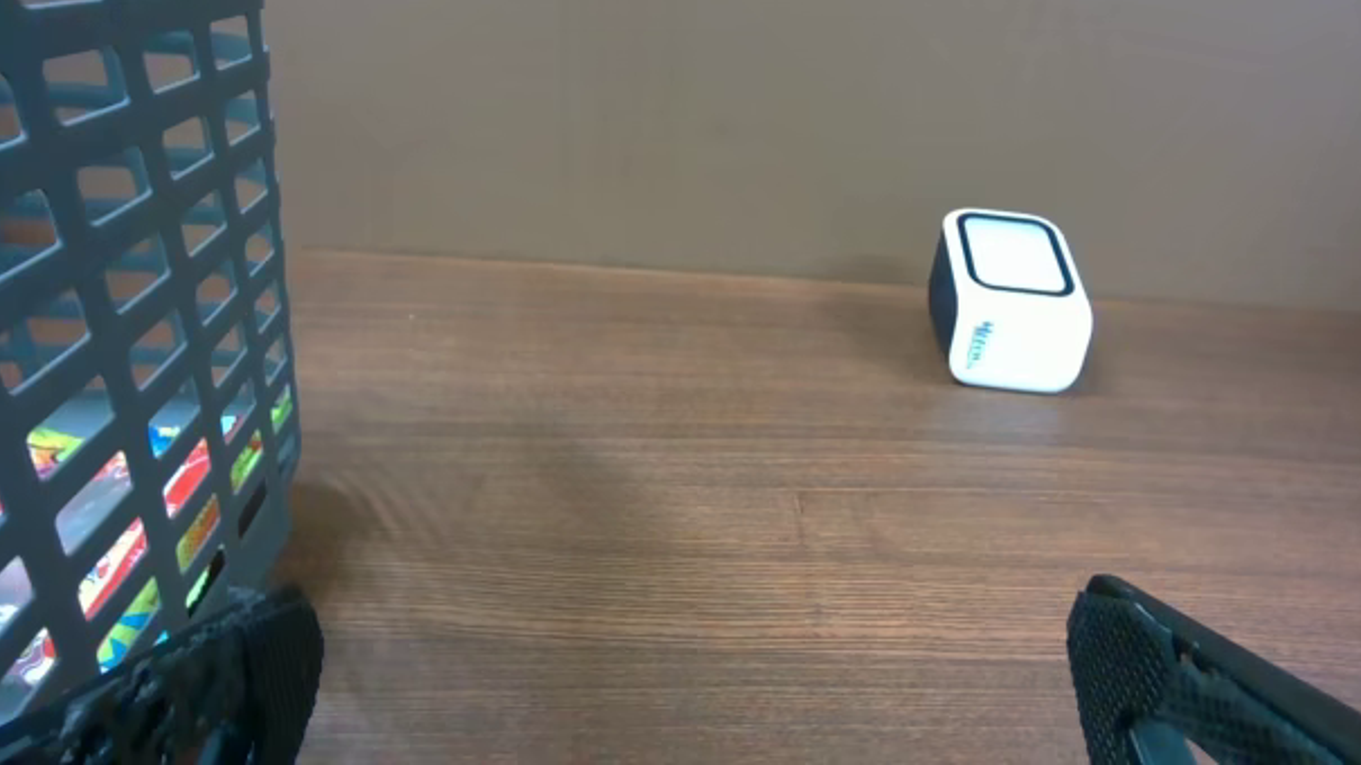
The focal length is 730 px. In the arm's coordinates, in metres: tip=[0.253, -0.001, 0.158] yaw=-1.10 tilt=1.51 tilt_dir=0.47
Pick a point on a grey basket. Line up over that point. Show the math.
Grey basket: pixel (124, 221)
Going straight down, the gripper lands: below the picture
Gap right in the picture ≈ -0.150 m
Gap up in the picture ≈ 0.116 m
Picture right, in the arm's axes = (cos(yaw), sin(yaw)) = (cos(-1.10), sin(-1.10)) = (0.454, -0.891)
Picture up, in the arm's axes = (-sin(yaw), cos(yaw)) = (0.891, 0.454)
Move = gap right * picture right + gap up * picture up = -0.150 * (0.454, -0.891) + 0.116 * (0.891, 0.454) = (0.035, 0.186) m
Goal = tip + move = (0.253, -0.001) + (0.035, 0.186) = (0.288, 0.185) m
Distance to move = sqrt(0.035^2 + 0.186^2) = 0.189 m
Lined up before the move (within 0.02 m)? 0.189 >= 0.02, so no
